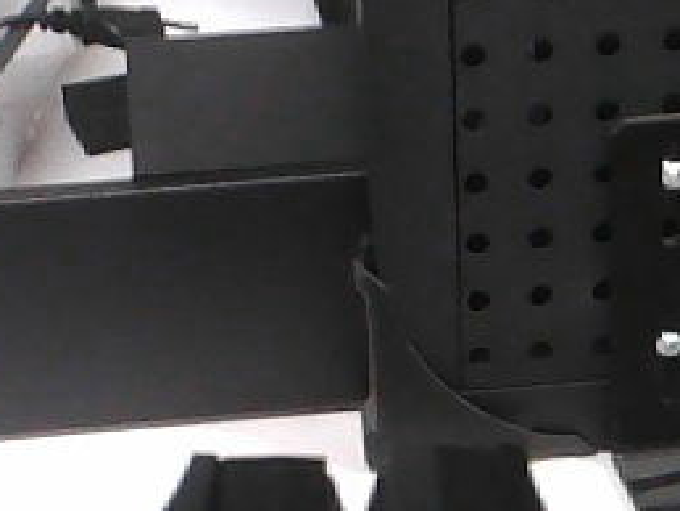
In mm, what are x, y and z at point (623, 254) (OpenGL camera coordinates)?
(70, 0, -321)

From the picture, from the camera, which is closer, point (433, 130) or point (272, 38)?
point (433, 130)

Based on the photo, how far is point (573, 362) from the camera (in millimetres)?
336

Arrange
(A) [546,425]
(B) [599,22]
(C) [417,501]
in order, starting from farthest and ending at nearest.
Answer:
(A) [546,425], (B) [599,22], (C) [417,501]

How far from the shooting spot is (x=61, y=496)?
0.35 meters

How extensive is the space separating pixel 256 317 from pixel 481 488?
10.16 inches

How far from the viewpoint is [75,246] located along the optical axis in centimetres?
35.1

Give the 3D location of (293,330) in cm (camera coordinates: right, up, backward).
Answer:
(-1.3, -2.1, -36.5)

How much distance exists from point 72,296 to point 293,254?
62mm

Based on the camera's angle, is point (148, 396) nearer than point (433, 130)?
No

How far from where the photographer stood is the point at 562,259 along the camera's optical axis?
32.5 cm

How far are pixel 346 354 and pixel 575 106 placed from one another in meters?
0.10

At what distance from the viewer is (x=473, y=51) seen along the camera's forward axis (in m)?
0.30

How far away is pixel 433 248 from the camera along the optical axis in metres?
0.32

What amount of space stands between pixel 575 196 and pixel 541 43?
0.04m

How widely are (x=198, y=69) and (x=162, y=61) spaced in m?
0.01

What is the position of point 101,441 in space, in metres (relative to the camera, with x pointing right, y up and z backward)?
(-0.068, -0.053, -0.372)

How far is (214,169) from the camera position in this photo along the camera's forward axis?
0.35 meters

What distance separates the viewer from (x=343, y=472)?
34.9 cm

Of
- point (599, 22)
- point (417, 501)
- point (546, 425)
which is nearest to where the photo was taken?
point (417, 501)

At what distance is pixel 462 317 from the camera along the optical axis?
330 millimetres

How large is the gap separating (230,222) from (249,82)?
0.04 metres

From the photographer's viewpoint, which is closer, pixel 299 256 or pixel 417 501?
pixel 417 501
